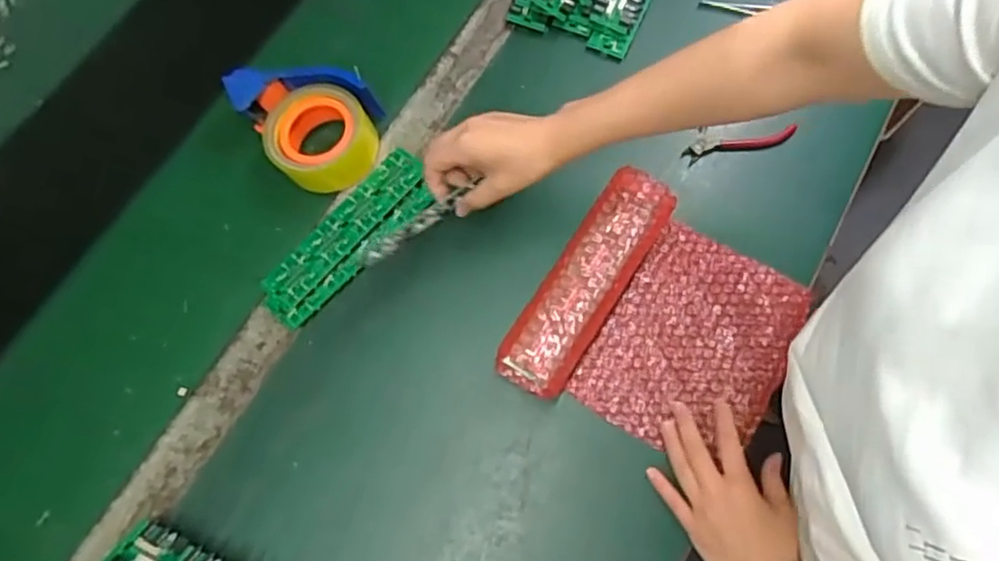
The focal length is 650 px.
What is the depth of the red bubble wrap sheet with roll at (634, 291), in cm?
57.6
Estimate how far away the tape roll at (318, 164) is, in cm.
63.7
